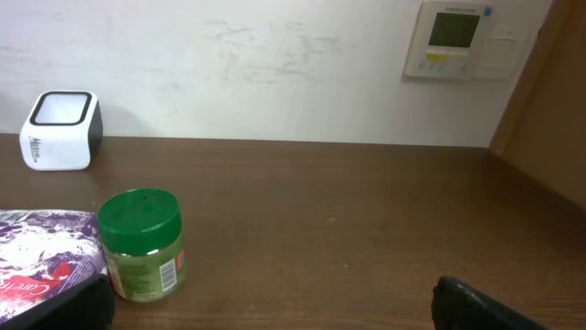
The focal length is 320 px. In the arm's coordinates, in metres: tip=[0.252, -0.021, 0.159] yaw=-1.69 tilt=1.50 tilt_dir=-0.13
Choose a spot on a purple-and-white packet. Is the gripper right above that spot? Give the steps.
Purple-and-white packet: pixel (29, 249)
Where the gripper would land: below the image
Gap right in the image ~ -0.186 m
Gap up in the image ~ 0.126 m
Image right, in the arm's axes = (cos(yaw), sin(yaw)) = (cos(-1.69), sin(-1.69)) = (-0.119, -0.993)
Image up, in the arm's axes = (-sin(yaw), cos(yaw)) = (0.993, -0.119)
Move = gap right * image right + gap up * image up = -0.186 * (-0.119, -0.993) + 0.126 * (0.993, -0.119) = (0.147, 0.170) m
Target = tip + move = (0.252, -0.021) + (0.147, 0.170) = (0.399, 0.149) m
Distance to move = sqrt(0.147**2 + 0.170**2) = 0.225 m
Lined up (within 0.02 m)? 0.225 >= 0.02, so no
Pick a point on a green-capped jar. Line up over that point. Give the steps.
Green-capped jar: pixel (140, 214)
Where the gripper would land: below the image
Gap right in the image ~ -0.103 m
Gap up in the image ~ 0.151 m
Image right, in the arm's axes = (cos(yaw), sin(yaw)) = (cos(-1.69), sin(-1.69)) = (-0.119, -0.993)
Image up, in the arm's axes = (-sin(yaw), cos(yaw)) = (0.993, -0.119)
Move = gap right * image right + gap up * image up = -0.103 * (-0.119, -0.993) + 0.151 * (0.993, -0.119) = (0.162, 0.084) m
Target = tip + move = (0.252, -0.021) + (0.162, 0.084) = (0.414, 0.063) m
Distance to move = sqrt(0.162**2 + 0.084**2) = 0.182 m
Already lined up (within 0.02 m)? 0.182 >= 0.02, so no
